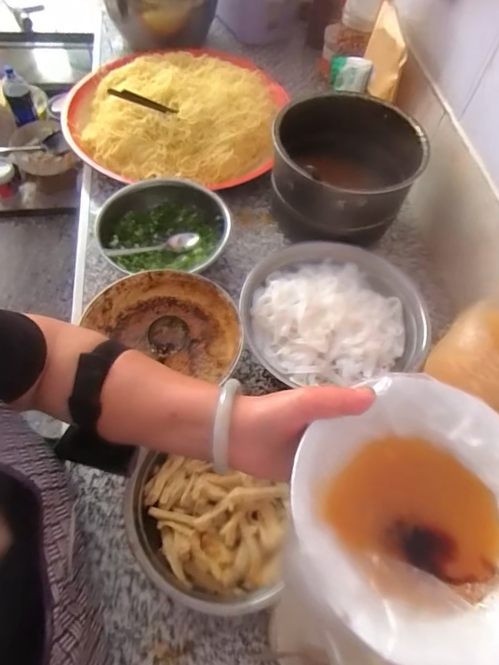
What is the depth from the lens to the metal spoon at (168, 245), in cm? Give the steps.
Edge pixels: (106, 256), (200, 237)
Real size across the view ≈ 15.0 cm
Size in pixels = sqrt((200 - 106)^2 + (256 - 237)^2) = 96 px
Focal length ≈ 440 px
Distance from the camera = focal length * real size / size in pixels = 440 * 15.0 / 96 = 68.8 cm
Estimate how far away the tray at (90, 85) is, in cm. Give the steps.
Edge pixels: (70, 89), (288, 102)
Real size across the view ≈ 41.8 cm
Size in pixels = sqrt((288 - 70)^2 + (102 - 89)^2) = 218 px
Distance from the camera = focal length * real size / size in pixels = 440 * 41.8 / 218 = 84.4 cm
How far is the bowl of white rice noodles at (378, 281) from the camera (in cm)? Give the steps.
Edge pixels: (239, 314), (428, 314)
Real size across the view ≈ 27.7 cm
Size in pixels = 428 - 239 = 189 px
Distance from the camera = focal length * real size / size in pixels = 440 * 27.7 / 189 = 64.5 cm
